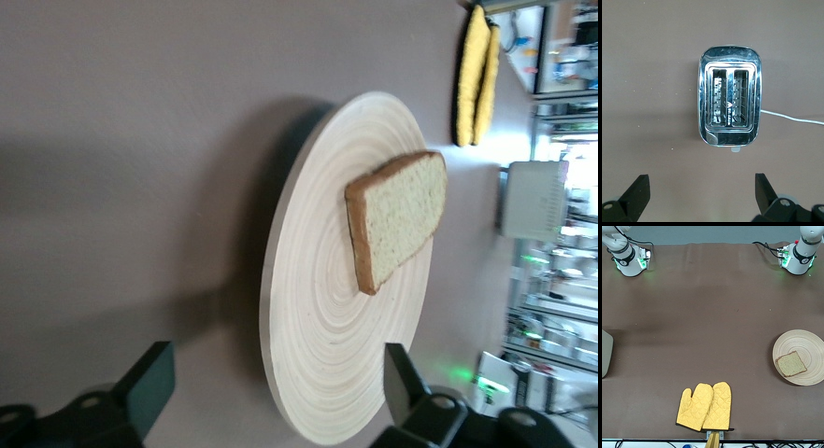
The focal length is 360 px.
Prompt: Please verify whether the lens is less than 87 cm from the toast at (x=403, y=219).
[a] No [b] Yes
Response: [b]

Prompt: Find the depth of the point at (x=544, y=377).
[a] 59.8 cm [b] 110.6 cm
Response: [b]

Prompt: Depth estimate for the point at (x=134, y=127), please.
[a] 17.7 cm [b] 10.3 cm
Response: [a]

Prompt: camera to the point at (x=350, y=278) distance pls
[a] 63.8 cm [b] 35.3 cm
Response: [b]

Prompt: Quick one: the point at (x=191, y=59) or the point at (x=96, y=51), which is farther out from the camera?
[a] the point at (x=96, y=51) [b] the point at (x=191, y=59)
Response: [b]

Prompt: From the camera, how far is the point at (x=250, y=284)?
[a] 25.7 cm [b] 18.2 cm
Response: [a]

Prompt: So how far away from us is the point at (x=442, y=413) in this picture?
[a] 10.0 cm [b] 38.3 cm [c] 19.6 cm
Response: [a]

